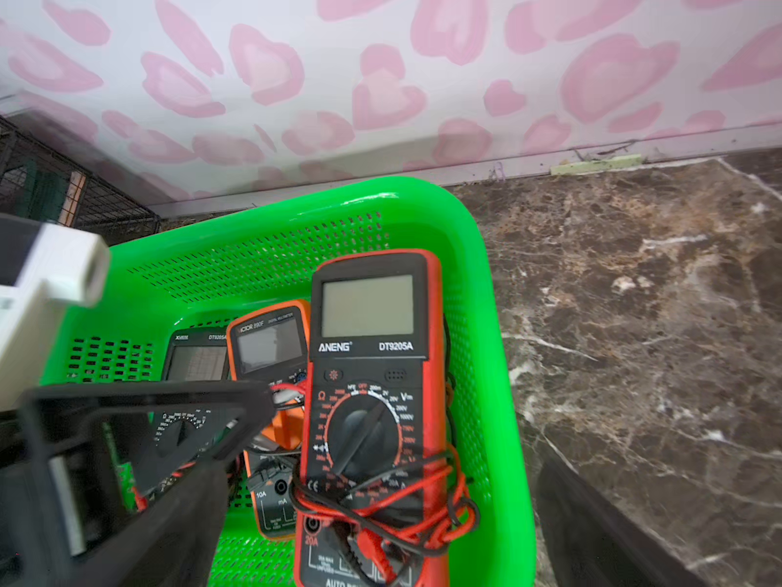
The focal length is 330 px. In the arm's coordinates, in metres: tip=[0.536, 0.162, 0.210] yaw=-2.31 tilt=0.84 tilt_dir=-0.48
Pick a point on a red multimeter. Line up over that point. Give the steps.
Red multimeter: at (375, 402)
Spot straight below the gripper: (425, 455)
Offset right in the image ≈ -0.029 m
Offset up in the image ≈ 0.025 m
Image right, in the arm's axes = (cos(yaw), sin(yaw)) = (cos(-2.31), sin(-2.31)) = (-0.674, -0.739)
Image up, in the arm's axes = (-sin(yaw), cos(yaw)) = (0.739, -0.674)
Move = offset right · image right + offset up · image up = -0.029 · (-0.674, -0.739) + 0.025 · (0.739, -0.674) = (0.038, 0.005) m
Target = tip + move = (0.536, 0.162) + (0.038, 0.005) = (0.574, 0.167) m
Length of the move = √(0.038² + 0.005²) = 0.038 m
Lined up before the move (within 0.02 m)? 0.038 ≥ 0.02, so no
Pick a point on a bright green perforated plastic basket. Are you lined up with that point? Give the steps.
Bright green perforated plastic basket: at (192, 276)
Spot straight below the gripper: (425, 455)
Offset right in the image ≈ -0.222 m
Offset up in the image ≈ 0.134 m
Image right, in the arm's axes = (cos(yaw), sin(yaw)) = (cos(-2.31), sin(-2.31)) = (-0.674, -0.739)
Image up, in the arm's axes = (-sin(yaw), cos(yaw)) = (0.739, -0.674)
Move = offset right · image right + offset up · image up = -0.222 · (-0.674, -0.739) + 0.134 · (0.739, -0.674) = (0.249, 0.074) m
Target = tip + move = (0.536, 0.162) + (0.249, 0.074) = (0.785, 0.236) m
Length of the move = √(0.249² + 0.074²) = 0.260 m
Lined up (within 0.02 m)? 0.260 ≥ 0.02, so no
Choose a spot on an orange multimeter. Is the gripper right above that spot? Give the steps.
Orange multimeter: at (267, 337)
Spot straight below the gripper: (425, 455)
Offset right in the image ≈ -0.122 m
Offset up in the image ≈ 0.071 m
Image right, in the arm's axes = (cos(yaw), sin(yaw)) = (cos(-2.31), sin(-2.31)) = (-0.674, -0.739)
Image up, in the arm's axes = (-sin(yaw), cos(yaw)) = (0.739, -0.674)
Move = offset right · image right + offset up · image up = -0.122 · (-0.674, -0.739) + 0.071 · (0.739, -0.674) = (0.135, 0.042) m
Target = tip + move = (0.536, 0.162) + (0.135, 0.042) = (0.671, 0.204) m
Length of the move = √(0.135² + 0.042²) = 0.141 m
Lined up (within 0.02 m)? 0.141 ≥ 0.02, so no
